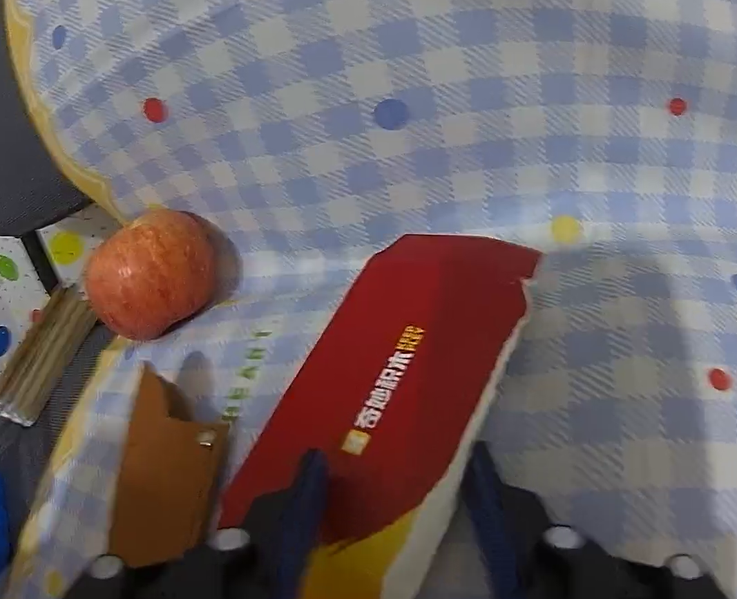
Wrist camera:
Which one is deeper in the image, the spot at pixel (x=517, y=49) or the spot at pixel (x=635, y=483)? The farther one is the spot at pixel (x=517, y=49).
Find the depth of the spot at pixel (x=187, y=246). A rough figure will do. Looks like 21 centimeters.
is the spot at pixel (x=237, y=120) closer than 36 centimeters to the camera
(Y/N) Y.
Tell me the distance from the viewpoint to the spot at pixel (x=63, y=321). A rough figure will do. It's 25 centimeters away.
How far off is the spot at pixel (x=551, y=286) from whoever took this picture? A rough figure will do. Roughly 16 centimeters from the viewpoint.
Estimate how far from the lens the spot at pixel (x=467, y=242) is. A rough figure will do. The spot at pixel (x=467, y=242) sits about 18 centimeters away.
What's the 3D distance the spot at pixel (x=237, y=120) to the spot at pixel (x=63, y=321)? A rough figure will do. Straight line: 20 centimeters.
